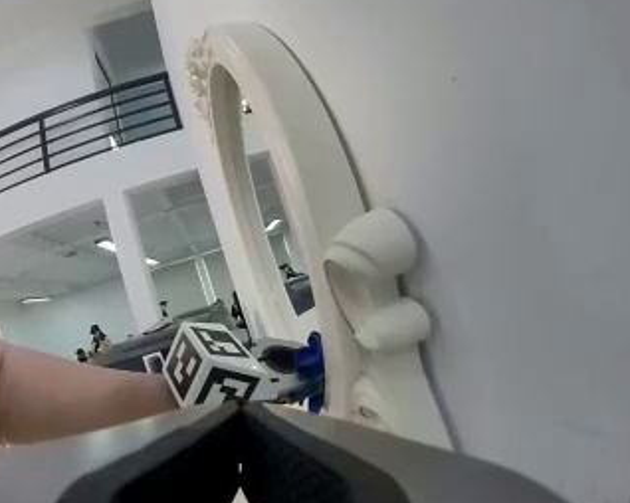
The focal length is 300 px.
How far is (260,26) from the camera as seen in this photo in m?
0.297

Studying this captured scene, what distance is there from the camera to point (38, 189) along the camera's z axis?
2096 millimetres

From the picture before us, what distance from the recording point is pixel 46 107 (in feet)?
7.637

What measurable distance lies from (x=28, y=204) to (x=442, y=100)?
339.7 cm

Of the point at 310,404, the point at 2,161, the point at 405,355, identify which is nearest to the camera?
the point at 405,355

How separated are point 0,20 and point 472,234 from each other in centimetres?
542.7

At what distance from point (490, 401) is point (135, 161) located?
3050 millimetres

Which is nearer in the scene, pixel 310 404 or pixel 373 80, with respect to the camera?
pixel 373 80

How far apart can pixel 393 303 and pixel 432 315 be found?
0.097 feet

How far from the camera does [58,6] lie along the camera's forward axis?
2.315m

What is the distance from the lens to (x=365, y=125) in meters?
0.219

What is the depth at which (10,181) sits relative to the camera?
2.075m

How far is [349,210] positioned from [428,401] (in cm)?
16.2

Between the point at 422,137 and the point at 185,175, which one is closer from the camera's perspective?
the point at 422,137

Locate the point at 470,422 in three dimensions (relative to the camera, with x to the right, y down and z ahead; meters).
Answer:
(0.117, 0.120, 0.197)

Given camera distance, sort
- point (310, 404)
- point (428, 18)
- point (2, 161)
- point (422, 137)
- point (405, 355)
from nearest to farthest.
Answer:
point (428, 18) → point (422, 137) → point (405, 355) → point (310, 404) → point (2, 161)

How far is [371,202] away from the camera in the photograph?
247 mm

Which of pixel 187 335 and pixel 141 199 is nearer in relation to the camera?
pixel 187 335

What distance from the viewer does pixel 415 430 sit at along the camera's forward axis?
215 mm

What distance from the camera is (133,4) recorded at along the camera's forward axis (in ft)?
8.946

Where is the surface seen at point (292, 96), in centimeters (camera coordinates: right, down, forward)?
(-1.5, -13.6, 24.8)

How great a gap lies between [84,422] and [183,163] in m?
2.768

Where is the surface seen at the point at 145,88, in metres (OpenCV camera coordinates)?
(-1.769, -1.843, 2.698)
